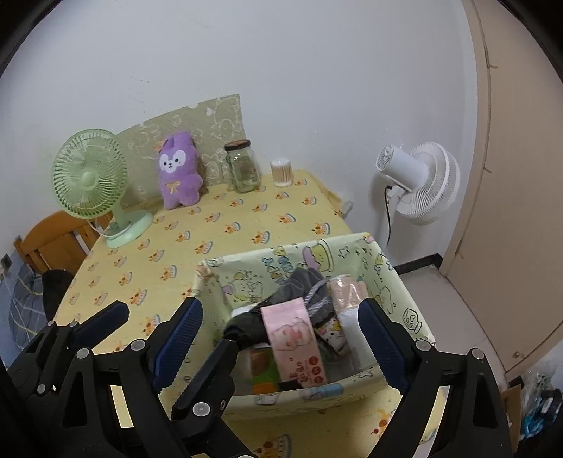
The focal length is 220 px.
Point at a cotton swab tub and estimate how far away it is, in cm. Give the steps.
Location: (281, 173)
Endpoints: (280, 158), (284, 187)
Apparent size = √((284 − 280)² + (187 − 158)²) = 29 px
Actual size ≈ 8.1 cm
Depth = focal length × actual size / apparent size = 220 × 8.1 / 29 = 61.4 cm
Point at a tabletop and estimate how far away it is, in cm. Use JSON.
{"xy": [218, 240], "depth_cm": 42.9}
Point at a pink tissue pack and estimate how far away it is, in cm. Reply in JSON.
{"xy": [295, 338], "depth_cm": 17.7}
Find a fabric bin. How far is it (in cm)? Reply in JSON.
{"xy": [401, 292], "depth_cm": 16.5}
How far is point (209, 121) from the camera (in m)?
0.556
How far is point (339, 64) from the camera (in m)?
0.488
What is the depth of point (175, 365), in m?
0.071
